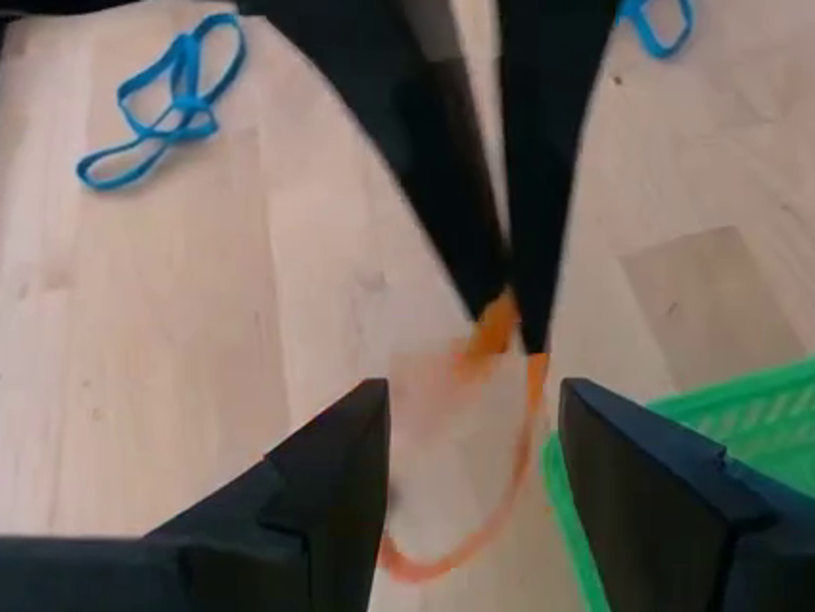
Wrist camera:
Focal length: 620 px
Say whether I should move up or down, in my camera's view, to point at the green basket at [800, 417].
down
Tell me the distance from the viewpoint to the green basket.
179 millimeters
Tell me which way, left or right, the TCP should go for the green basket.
right
